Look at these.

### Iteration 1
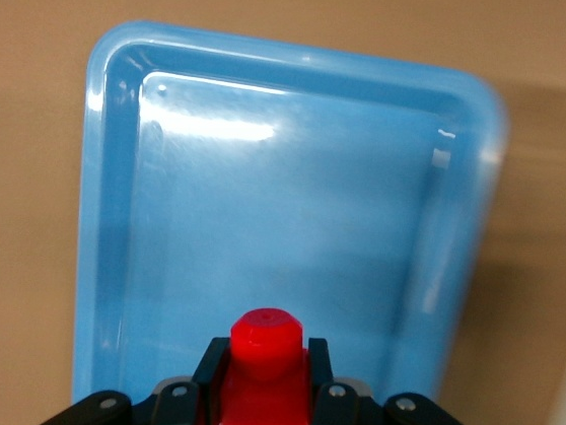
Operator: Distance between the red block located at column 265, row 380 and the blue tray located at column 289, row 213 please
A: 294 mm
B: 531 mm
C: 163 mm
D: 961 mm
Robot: C
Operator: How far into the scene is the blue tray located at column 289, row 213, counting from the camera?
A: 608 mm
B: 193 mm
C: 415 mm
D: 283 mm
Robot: D
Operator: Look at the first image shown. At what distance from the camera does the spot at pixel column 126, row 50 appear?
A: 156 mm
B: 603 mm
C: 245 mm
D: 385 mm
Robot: C
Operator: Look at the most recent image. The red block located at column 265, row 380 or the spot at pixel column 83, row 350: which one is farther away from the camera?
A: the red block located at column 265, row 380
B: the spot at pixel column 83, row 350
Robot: B

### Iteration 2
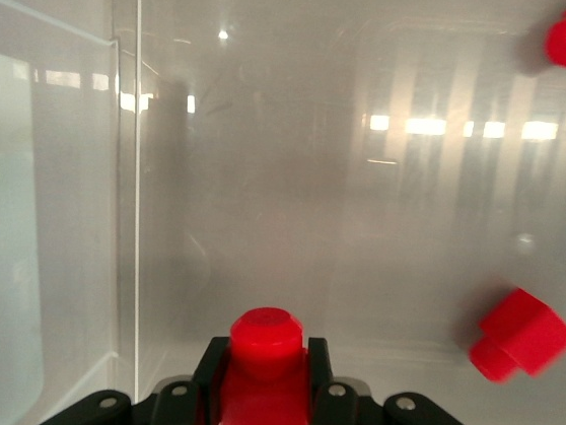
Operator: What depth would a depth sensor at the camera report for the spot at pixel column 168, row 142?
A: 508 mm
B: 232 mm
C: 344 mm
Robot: B
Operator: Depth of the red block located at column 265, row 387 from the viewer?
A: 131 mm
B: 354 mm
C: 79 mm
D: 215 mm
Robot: A
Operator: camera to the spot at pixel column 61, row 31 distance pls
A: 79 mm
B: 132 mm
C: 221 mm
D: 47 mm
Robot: C

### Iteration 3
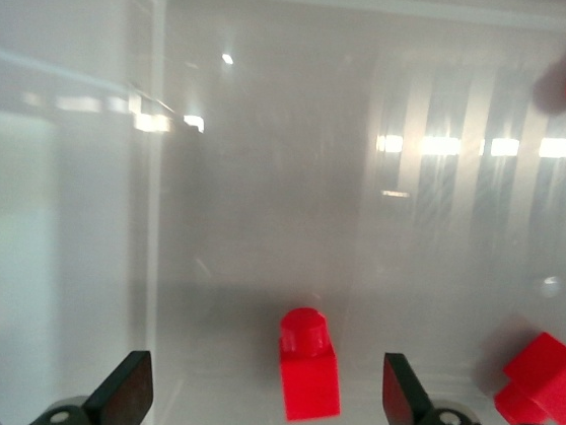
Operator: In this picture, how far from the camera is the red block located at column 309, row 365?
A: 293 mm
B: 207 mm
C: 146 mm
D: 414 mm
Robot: B
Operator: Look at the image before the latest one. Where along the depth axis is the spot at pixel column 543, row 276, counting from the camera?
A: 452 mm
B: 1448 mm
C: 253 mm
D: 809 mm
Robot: C
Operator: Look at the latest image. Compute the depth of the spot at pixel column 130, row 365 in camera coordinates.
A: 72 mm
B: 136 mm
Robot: B
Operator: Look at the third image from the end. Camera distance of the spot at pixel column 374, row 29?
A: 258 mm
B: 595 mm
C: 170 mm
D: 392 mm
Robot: A
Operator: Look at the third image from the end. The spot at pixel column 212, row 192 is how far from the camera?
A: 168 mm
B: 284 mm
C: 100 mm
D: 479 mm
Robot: B
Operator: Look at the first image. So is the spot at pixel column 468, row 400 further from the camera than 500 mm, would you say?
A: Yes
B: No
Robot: B
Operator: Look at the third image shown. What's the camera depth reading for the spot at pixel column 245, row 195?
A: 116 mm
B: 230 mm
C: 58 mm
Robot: B
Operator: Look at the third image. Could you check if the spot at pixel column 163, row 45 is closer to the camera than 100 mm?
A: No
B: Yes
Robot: A
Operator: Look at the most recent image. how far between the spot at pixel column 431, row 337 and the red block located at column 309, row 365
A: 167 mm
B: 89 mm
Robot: B
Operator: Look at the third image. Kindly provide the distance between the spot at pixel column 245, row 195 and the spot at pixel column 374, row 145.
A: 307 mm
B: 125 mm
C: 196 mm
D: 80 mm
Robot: D
